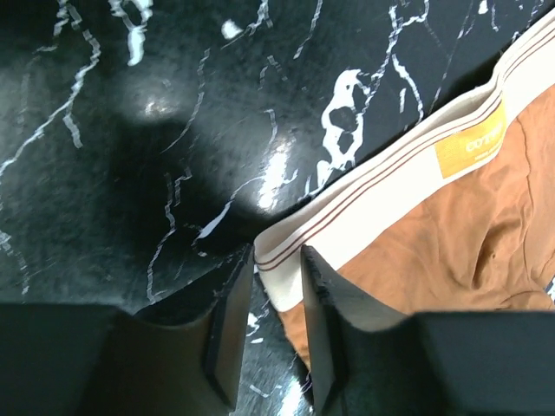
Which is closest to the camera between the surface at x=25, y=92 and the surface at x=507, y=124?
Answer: the surface at x=25, y=92
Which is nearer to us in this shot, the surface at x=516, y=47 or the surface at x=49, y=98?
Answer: the surface at x=49, y=98
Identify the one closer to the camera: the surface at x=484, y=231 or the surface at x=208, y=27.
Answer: the surface at x=208, y=27
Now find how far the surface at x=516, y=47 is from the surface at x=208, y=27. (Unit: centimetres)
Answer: 17.3 cm
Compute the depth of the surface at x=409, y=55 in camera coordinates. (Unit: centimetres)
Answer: 15.8 cm
